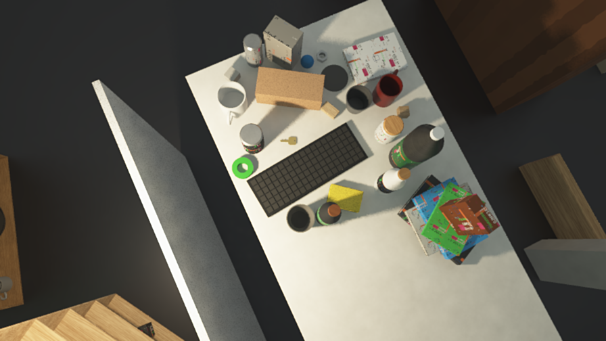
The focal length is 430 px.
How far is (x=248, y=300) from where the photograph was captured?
2.125m

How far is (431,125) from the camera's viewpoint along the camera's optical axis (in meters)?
1.111

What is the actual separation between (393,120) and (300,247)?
0.459 metres

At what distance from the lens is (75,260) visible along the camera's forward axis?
2.113 meters

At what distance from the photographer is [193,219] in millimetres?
1622

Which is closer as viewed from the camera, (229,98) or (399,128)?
(399,128)

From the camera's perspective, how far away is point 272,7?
2.383m

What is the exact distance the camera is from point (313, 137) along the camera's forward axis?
4.410 ft

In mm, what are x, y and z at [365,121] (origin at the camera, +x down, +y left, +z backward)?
(-154, -197, -1361)

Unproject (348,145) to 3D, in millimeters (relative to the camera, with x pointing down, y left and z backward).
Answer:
(-78, -140, -1329)

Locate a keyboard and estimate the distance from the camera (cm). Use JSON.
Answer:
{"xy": [306, 169], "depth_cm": 131.3}

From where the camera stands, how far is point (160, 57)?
7.556ft

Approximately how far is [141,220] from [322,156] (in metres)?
1.242

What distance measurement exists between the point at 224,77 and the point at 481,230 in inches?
33.71

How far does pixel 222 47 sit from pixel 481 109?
1441 millimetres

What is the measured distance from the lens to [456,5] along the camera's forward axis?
226.9 centimetres

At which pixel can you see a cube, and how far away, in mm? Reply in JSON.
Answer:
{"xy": [403, 111], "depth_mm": 1340}

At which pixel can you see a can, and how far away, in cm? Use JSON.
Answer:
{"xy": [253, 50], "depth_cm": 124.3}

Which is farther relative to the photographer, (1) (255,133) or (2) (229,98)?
(2) (229,98)

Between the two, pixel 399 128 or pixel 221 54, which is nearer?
pixel 399 128

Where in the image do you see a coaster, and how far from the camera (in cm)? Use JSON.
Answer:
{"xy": [335, 78], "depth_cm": 137.5}
